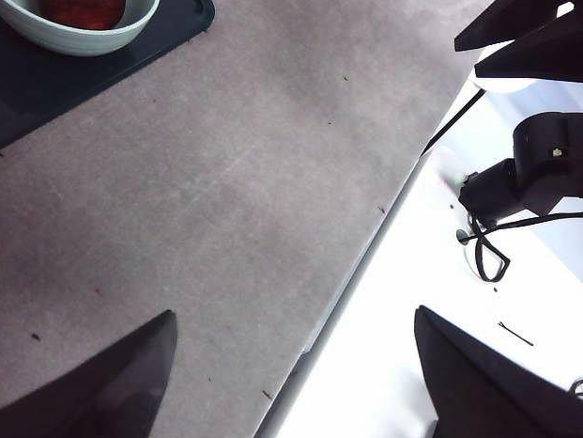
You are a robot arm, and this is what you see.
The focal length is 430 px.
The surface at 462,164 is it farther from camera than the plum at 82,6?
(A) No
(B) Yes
B

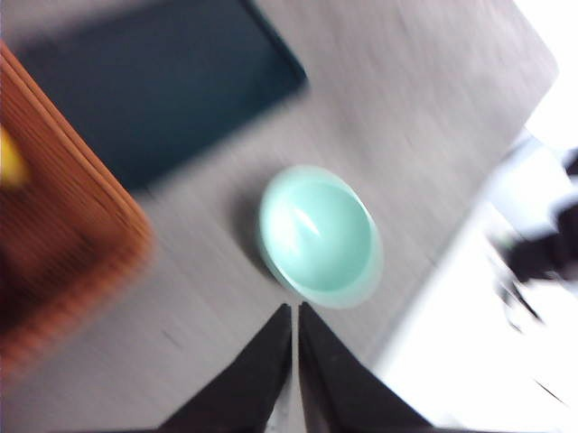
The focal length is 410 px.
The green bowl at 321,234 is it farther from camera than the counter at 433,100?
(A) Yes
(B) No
B

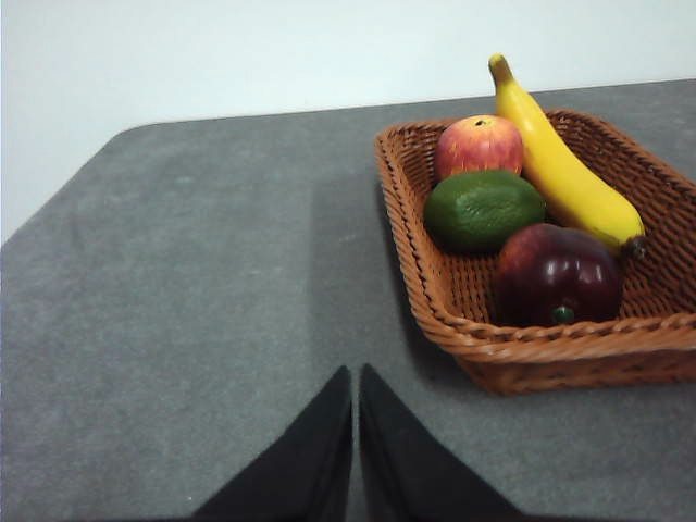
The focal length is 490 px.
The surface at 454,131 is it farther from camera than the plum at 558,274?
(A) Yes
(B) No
A

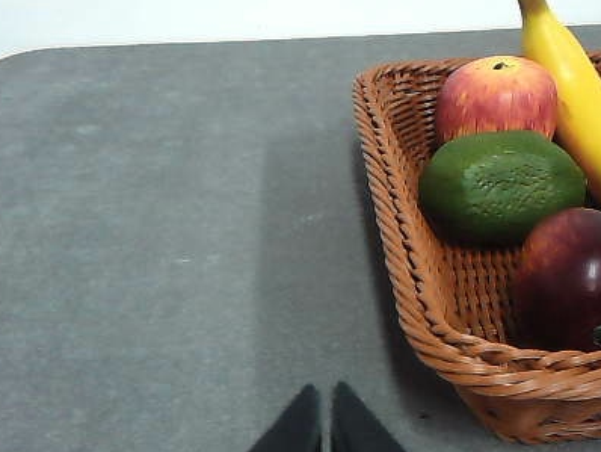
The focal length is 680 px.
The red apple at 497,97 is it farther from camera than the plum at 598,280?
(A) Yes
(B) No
A

